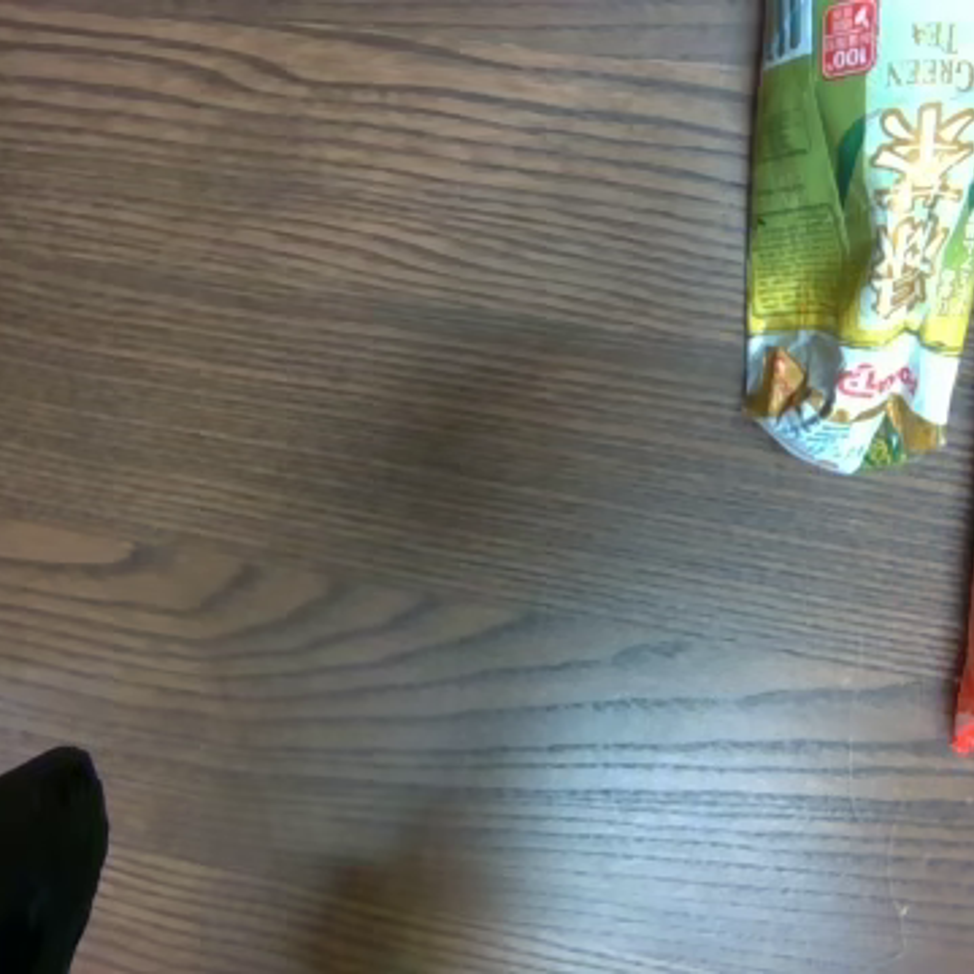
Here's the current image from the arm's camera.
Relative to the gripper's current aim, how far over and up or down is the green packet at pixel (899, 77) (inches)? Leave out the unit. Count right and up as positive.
+2.9, +2.7
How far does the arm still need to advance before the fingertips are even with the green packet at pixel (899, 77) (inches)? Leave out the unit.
5.3
